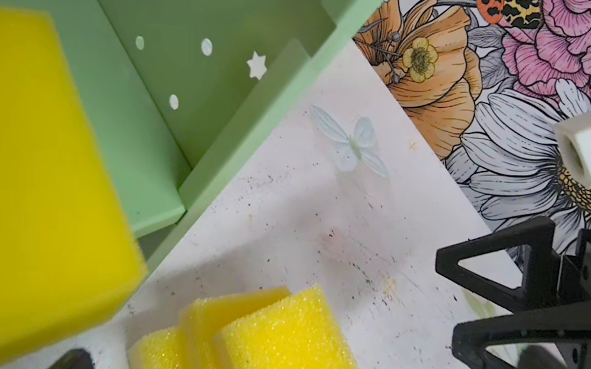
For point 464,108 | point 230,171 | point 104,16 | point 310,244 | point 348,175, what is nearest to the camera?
point 230,171

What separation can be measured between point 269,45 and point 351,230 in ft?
0.99

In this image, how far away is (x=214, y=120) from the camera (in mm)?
160

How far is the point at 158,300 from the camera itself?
10.93 inches

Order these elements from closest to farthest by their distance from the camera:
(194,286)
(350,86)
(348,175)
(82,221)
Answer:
(82,221), (194,286), (348,175), (350,86)

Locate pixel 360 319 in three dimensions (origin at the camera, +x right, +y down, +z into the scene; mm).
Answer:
(54, 102, 369)

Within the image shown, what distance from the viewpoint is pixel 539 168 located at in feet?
1.99

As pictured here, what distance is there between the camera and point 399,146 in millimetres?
559

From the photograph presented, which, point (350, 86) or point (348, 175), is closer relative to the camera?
point (348, 175)

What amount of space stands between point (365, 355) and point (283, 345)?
141 mm

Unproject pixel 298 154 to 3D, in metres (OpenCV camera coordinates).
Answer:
(0.003, -0.030, 0.428)

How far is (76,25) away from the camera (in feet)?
0.58

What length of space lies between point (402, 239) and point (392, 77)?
1.100 feet

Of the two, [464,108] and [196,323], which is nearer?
[196,323]

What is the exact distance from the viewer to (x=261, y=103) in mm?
129

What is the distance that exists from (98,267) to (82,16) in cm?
12.2

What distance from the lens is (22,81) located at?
0.385 ft

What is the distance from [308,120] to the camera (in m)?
0.47

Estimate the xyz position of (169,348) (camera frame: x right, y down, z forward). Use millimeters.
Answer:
(-67, 80, 243)

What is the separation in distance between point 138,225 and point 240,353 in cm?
9.6

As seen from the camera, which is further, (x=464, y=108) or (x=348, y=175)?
(x=464, y=108)

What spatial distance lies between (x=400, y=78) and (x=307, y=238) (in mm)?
416

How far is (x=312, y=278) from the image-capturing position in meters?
0.36
